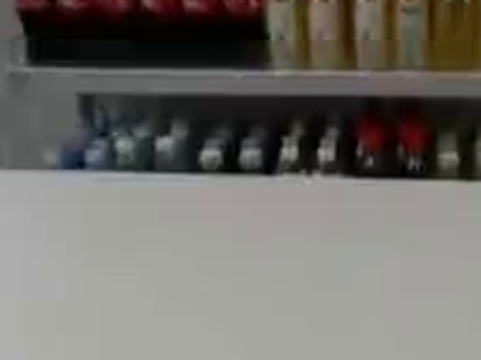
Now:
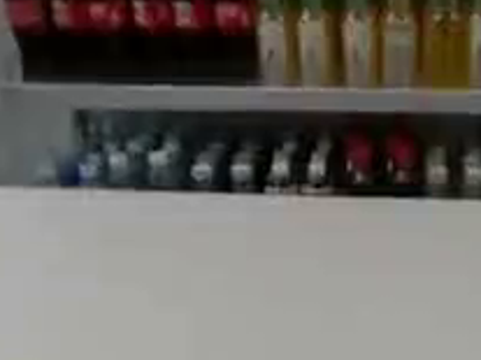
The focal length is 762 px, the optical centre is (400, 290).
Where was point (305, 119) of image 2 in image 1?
[315, 103]
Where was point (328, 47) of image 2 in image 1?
[338, 29]
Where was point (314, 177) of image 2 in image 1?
[324, 163]
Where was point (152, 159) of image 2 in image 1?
[159, 144]
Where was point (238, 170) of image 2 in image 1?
[246, 156]
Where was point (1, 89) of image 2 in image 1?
[6, 73]
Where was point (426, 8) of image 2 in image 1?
out of view
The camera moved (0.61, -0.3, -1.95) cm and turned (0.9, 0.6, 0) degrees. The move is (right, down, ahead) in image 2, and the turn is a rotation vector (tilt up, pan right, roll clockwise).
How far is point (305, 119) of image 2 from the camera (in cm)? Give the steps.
In image 1: (315, 103)
Lens distortion: small
Corrected for the turn = (315, 103) rotated by (-0.9, -0.6, 0) degrees = (307, 115)
Disparity in y = 115 - 119 = -4 px, too small to triangulate
Depth ≈ 152.7 cm
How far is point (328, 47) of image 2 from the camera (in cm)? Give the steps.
In image 1: (338, 29)
Lens distortion: small
Corrected for the turn = (338, 29) rotated by (-0.9, -0.6, 0) degrees = (330, 42)
Disparity in y = 42 - 47 = -5 px, too small to triangulate
Depth ≈ 129.1 cm
